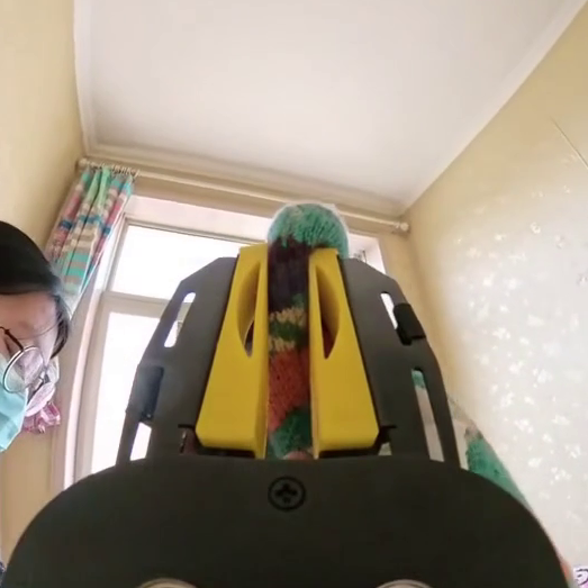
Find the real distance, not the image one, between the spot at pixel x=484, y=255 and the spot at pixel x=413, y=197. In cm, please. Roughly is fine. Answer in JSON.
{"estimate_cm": 77}
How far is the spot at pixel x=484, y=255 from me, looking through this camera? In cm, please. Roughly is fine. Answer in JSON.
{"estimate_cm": 162}
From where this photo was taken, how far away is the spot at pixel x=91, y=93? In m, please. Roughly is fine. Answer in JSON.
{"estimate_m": 1.24}
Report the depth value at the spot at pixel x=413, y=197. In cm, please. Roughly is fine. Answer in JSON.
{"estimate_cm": 216}
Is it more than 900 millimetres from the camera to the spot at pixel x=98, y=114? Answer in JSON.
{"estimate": true}
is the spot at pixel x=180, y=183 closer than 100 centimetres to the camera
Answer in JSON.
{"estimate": false}
